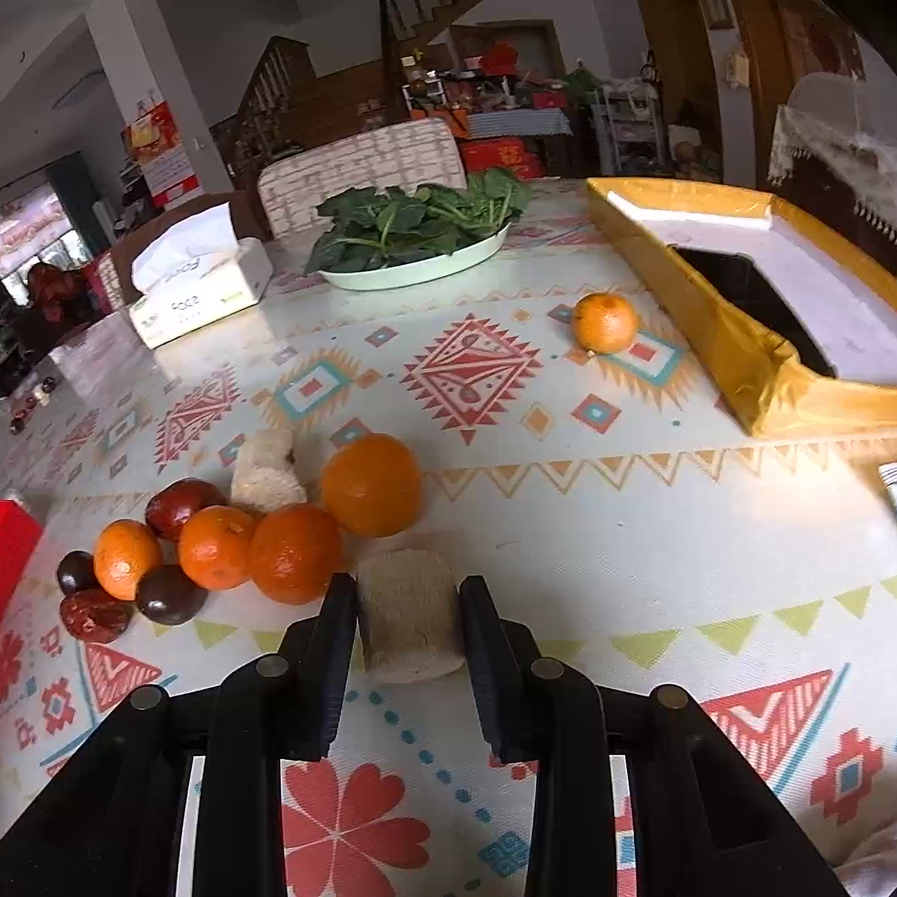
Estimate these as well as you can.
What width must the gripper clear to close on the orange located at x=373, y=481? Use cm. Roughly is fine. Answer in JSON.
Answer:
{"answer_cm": 3}
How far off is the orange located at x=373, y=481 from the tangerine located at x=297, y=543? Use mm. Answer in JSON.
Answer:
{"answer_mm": 31}
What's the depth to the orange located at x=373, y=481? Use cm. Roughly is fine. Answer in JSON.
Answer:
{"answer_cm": 14}
